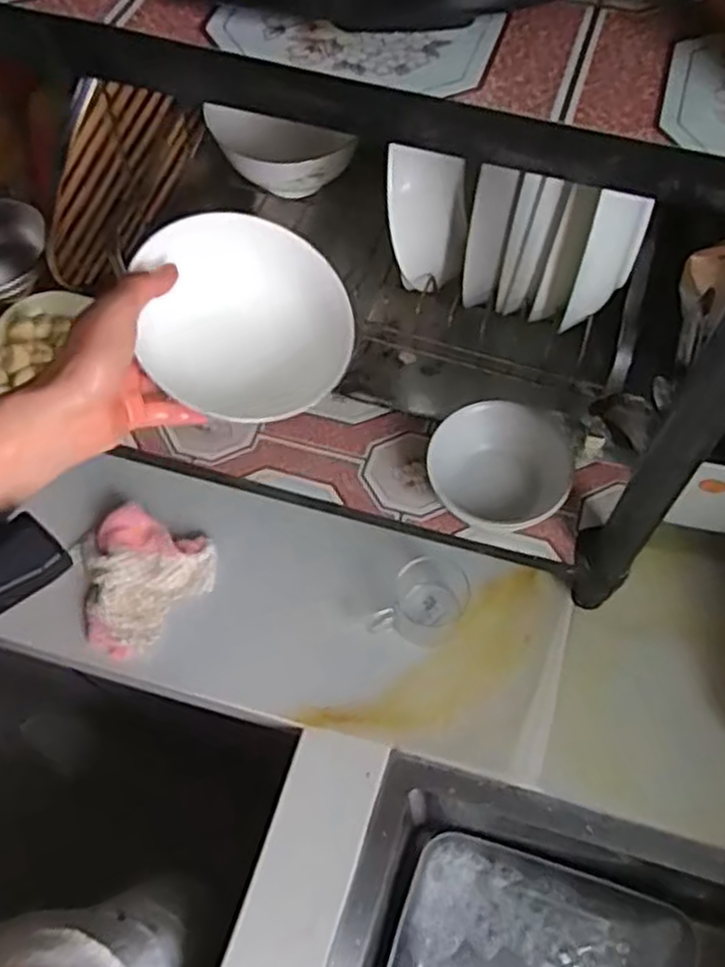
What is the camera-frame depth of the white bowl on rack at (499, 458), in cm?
62.1
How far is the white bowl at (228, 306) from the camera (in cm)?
53.0
